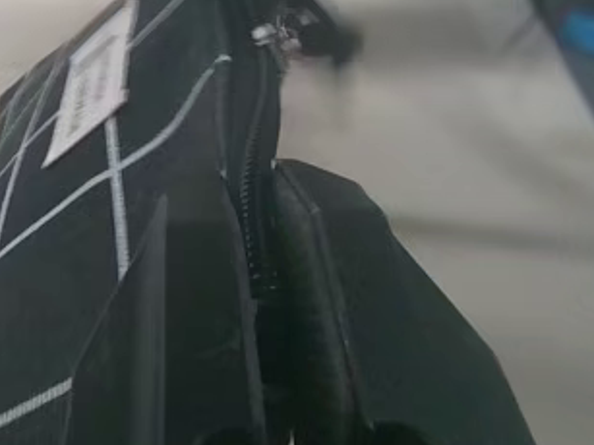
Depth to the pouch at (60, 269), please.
13.3cm
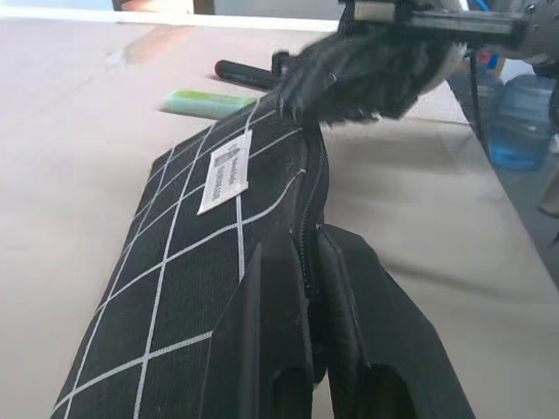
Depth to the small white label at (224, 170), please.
18.3cm
